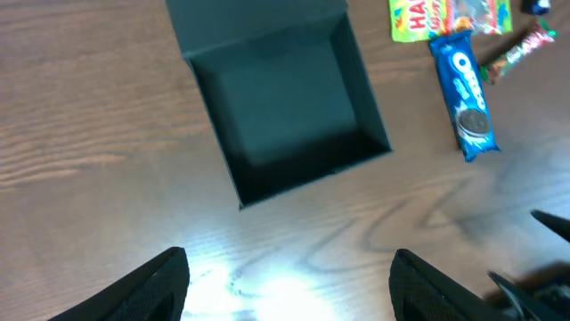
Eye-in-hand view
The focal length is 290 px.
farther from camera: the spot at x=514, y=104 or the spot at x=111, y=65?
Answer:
the spot at x=514, y=104
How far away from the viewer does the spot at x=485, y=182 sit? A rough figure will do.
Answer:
0.46 metres
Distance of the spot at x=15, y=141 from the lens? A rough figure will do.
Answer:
0.36 metres
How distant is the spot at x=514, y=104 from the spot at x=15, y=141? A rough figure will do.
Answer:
0.72 metres
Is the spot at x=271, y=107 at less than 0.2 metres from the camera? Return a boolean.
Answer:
false
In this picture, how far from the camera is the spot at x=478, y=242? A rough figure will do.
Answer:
0.46 metres
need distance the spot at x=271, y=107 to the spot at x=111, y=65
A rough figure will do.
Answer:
0.22 metres
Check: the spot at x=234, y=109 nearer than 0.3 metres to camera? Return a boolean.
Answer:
false
